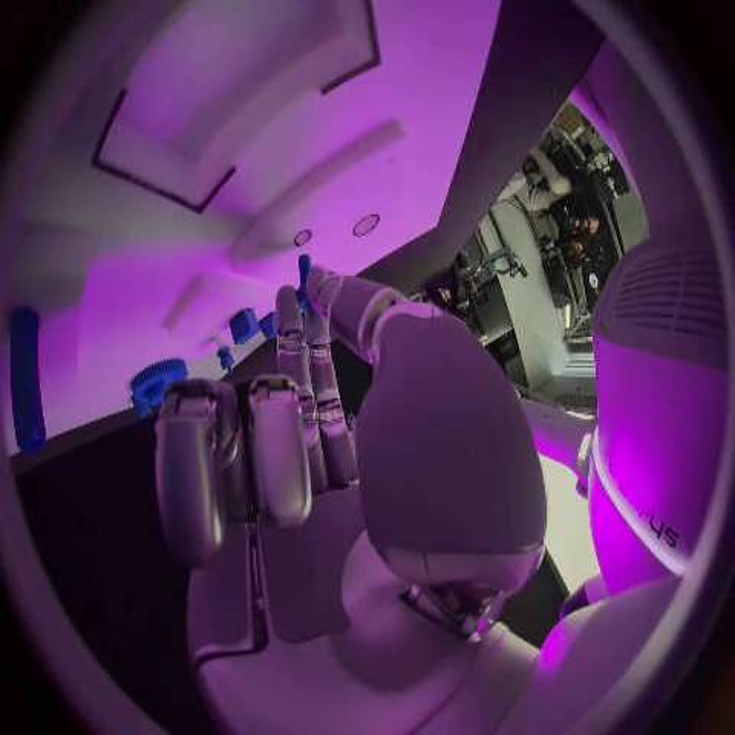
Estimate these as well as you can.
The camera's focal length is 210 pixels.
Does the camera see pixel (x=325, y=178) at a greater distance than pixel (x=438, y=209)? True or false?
false
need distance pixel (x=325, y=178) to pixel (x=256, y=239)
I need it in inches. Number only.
1.8
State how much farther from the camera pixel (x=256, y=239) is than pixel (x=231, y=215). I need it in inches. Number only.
0.9
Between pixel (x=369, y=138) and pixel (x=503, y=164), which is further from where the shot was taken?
pixel (x=503, y=164)
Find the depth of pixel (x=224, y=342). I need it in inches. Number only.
7.5
